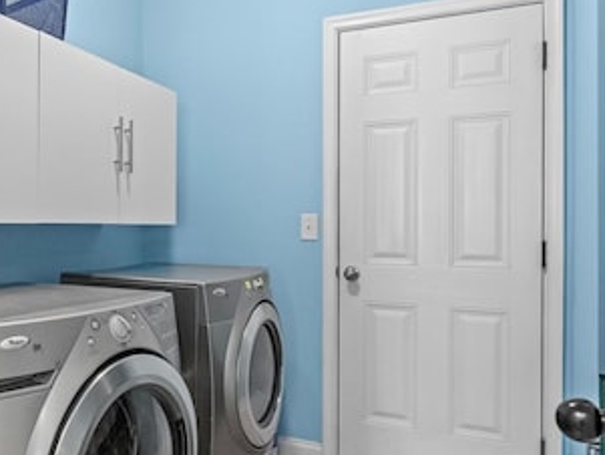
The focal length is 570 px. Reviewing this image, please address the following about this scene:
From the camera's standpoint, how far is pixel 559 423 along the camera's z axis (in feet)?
2.38

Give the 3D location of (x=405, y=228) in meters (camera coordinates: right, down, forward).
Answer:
(0.42, 0.00, 2.61)

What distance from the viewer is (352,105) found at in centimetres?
266

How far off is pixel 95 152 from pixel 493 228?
164cm

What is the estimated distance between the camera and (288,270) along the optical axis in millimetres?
2719

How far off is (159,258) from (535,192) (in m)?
1.73

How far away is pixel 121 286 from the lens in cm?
201

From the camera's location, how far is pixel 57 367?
1145 mm

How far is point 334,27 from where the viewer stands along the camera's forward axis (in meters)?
2.66

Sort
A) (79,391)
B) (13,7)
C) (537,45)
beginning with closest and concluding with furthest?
(79,391)
(13,7)
(537,45)

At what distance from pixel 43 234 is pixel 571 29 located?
2.22m

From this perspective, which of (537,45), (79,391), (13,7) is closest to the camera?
(79,391)

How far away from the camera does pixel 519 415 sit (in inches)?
98.5

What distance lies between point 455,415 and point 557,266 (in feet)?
2.43

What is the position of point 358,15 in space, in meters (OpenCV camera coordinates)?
(0.23, -0.95, 2.64)

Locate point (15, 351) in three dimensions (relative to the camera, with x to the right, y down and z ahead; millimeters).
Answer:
(-584, 252, 1064)

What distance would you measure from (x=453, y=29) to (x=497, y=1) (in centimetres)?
18

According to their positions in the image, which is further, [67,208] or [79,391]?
[67,208]

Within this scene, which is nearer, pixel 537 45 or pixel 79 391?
pixel 79 391

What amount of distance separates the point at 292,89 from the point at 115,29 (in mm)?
930

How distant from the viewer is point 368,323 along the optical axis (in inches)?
105

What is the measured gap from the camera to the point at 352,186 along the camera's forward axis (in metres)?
2.66
